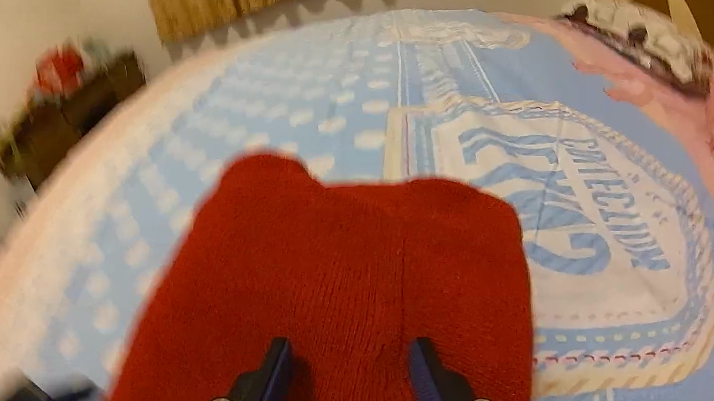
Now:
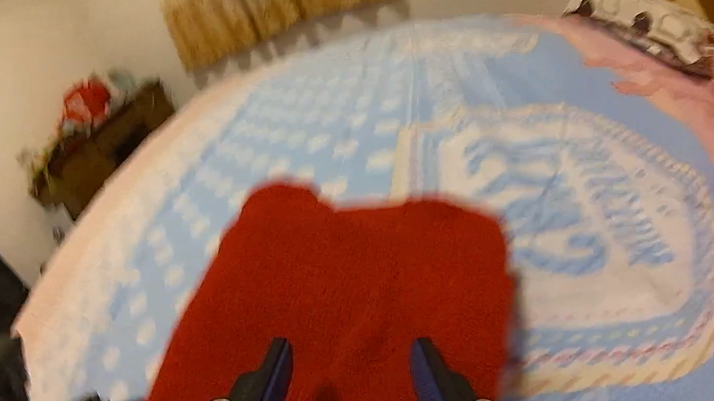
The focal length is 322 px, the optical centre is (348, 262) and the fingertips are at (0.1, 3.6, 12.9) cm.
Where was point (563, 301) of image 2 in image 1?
[567, 301]
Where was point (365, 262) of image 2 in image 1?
[369, 246]
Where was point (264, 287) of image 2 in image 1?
[250, 269]
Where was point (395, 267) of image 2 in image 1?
[399, 252]
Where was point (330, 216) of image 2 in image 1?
[324, 192]
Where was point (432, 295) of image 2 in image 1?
[441, 285]
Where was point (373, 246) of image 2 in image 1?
[374, 227]
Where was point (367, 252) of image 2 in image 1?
[368, 234]
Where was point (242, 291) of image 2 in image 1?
[224, 273]
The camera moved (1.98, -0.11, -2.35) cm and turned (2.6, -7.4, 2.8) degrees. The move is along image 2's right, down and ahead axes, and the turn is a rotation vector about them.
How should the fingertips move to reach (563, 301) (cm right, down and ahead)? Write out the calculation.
Same point in image 1: (567, 301)
Lens distortion: too large to triangulate
Depth by eye ≈ 15.9 cm
Right of the camera ≈ 12.8 cm
Down from the camera ≈ 2.3 cm
Offset = (right, down, depth) − fingertips = (12.8, 2.3, 15.9) − (0.1, 3.6, 12.9) = (12.7, -1.3, 3.0) cm
If I closed now, would that point be between the fingertips? no
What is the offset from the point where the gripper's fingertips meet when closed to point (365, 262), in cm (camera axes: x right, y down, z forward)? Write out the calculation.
Same point in image 1: (369, 246)
Lens distortion: small
Without the rotation = (369, 246) rotated by (-2.6, 7.4, -2.8) degrees = (411, 258)
Shift in x = 411 − 365 = 46 px
Pixels from centre = 411 − 348 = 63 px
Depth = (focal length × move right − pixels from centre × move ahead) ÷ shift = (322 × 1.98 − 63 × (-2.35)) ÷ 46 = (637.56 − (-148.05)) ÷ 46 = 785.61 ÷ 46 = 17.1 cm
Right of the camera = (x − centre x) × depth ÷ focal length = (365 − 348) × 17.1 ÷ 322 = 0.9 cm
Down from the camera = (y − centre y) × depth ÷ focal length = (262 − 262) × 17.1 ÷ 322 = 0.0 cm
Offset = (right, down, depth) − fingertips = (0.9, 0.0, 17.1) − (0.1, 3.6, 12.9) = (0.8, -3.6, 4.2) cm
If I closed now, would that point be between the fingertips? no
